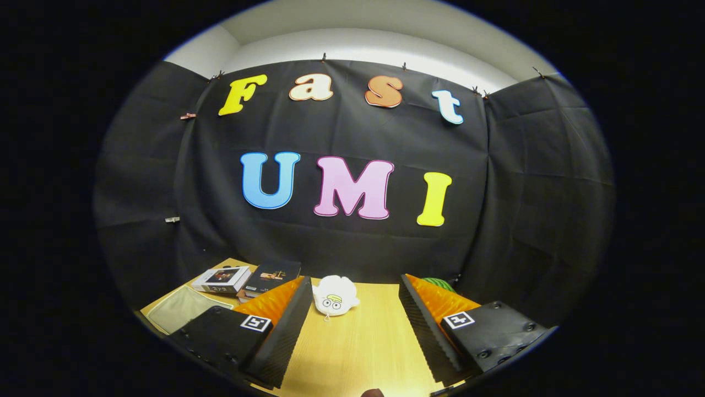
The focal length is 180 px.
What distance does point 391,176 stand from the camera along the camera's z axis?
845 millimetres

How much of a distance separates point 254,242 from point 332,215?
466 millimetres

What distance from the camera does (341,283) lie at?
22.45 inches

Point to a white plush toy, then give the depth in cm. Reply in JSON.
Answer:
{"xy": [334, 296], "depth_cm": 51.2}

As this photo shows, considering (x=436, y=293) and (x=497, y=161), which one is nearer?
(x=436, y=293)

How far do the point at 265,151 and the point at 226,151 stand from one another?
27.4cm

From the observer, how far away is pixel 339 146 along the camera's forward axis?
81.9cm

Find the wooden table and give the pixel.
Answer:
(363,342)

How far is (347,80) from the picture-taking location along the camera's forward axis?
2.546 feet

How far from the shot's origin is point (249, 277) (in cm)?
50.3

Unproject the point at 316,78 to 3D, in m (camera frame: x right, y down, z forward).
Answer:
(-0.232, -0.833, 0.766)

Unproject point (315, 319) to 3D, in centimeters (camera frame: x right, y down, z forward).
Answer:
(-14.0, 43.1, 47.3)

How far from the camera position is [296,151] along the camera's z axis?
0.811 metres

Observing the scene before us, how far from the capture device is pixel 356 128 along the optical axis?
0.812 metres

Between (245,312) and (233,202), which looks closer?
(245,312)

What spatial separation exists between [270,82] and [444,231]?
4.702 ft

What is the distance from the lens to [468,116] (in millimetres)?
845

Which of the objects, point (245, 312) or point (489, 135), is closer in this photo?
point (245, 312)

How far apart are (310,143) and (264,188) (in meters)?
0.343
